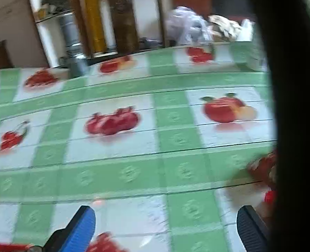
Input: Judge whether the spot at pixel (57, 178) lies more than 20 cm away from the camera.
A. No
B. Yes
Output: B
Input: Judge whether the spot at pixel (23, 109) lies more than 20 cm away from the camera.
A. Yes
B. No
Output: A
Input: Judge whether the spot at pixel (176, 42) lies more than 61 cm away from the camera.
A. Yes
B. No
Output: A
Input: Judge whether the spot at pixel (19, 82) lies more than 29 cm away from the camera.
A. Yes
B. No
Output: A
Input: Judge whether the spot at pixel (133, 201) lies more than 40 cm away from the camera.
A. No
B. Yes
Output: A
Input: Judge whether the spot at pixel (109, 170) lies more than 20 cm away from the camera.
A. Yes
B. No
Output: A
